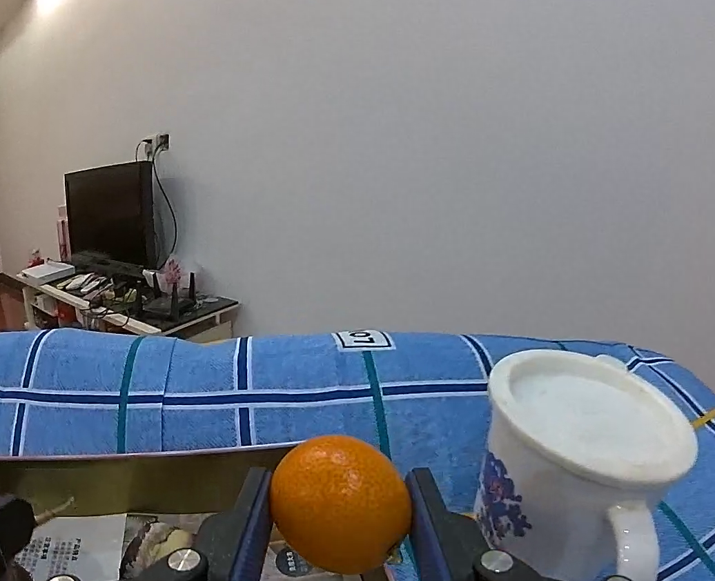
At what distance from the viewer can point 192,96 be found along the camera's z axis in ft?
4.721

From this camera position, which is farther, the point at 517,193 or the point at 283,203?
the point at 283,203

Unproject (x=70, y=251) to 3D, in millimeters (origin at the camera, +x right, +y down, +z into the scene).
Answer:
(-1593, -294, 1991)

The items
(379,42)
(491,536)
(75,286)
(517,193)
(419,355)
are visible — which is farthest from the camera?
(75,286)

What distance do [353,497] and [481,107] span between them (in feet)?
3.542

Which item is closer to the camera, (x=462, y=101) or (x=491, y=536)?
(x=491, y=536)

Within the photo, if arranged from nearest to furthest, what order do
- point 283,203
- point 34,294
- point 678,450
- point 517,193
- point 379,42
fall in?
point 678,450 → point 517,193 → point 379,42 → point 283,203 → point 34,294

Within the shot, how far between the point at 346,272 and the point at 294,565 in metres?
1.127

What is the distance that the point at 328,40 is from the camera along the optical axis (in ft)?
3.734

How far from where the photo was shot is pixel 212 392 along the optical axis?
23.0cm

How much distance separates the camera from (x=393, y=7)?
1.021 meters

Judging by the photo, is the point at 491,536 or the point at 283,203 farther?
the point at 283,203

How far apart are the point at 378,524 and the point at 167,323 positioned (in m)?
1.332

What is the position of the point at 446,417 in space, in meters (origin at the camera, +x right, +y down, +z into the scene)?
(0.054, 0.075, 0.241)

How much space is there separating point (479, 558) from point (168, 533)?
12.8cm

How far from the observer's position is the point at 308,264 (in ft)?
4.380

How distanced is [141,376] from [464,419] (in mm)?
199

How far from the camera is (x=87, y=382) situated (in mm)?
221

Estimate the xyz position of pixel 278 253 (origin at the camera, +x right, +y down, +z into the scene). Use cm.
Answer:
(-25.8, -12.6, 138.6)

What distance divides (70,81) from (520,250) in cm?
254.1

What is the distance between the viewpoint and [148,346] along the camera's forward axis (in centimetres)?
25.2

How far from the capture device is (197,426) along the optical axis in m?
0.217

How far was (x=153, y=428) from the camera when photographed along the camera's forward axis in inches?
8.31
